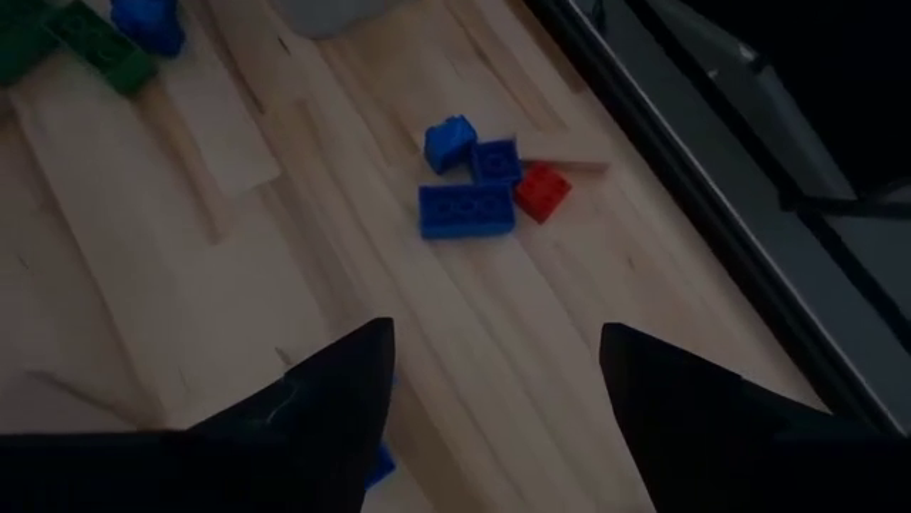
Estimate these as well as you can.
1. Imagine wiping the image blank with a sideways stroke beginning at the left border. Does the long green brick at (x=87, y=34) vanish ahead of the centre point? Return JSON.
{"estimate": "yes"}
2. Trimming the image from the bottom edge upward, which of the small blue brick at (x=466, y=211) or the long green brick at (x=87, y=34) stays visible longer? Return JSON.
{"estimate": "the long green brick"}
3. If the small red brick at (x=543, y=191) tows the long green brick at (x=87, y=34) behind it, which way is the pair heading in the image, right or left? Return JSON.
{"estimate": "right"}
